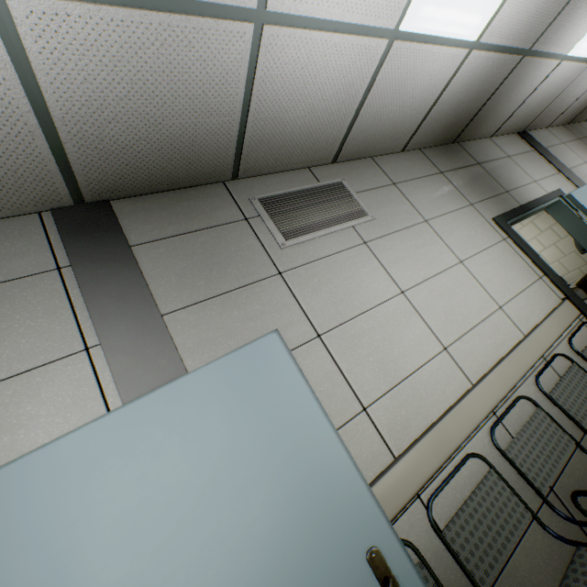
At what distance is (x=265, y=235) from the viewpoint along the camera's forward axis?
81.6 inches

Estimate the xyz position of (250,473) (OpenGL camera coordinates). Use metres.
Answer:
(-0.17, -0.73, -1.19)

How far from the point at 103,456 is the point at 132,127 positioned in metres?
1.54

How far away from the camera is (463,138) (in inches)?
146

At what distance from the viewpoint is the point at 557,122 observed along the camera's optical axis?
517cm

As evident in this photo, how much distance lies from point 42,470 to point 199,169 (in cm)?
175

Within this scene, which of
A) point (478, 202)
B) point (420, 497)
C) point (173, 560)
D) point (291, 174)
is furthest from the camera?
point (478, 202)

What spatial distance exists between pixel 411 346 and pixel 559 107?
17.6 feet

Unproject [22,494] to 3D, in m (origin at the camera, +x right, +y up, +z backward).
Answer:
(-0.94, -0.70, -1.02)

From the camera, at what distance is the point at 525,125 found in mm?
4457

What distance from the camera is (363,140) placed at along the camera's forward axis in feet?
8.73

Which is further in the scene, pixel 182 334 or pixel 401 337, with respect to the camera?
pixel 401 337

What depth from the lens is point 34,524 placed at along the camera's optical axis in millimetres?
991

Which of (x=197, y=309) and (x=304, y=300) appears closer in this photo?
(x=197, y=309)

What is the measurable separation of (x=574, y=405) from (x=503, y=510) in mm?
1054

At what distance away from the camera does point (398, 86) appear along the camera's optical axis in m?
2.31

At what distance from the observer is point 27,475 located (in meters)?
1.04

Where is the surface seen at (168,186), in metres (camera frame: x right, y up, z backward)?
(-0.83, 0.71, -1.96)

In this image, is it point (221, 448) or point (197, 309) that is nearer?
point (221, 448)

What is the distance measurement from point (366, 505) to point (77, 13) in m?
2.23

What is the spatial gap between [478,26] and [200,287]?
9.25ft

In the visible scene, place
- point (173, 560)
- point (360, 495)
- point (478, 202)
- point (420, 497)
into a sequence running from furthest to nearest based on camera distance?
1. point (478, 202)
2. point (420, 497)
3. point (360, 495)
4. point (173, 560)

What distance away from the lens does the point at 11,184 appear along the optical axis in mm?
1452
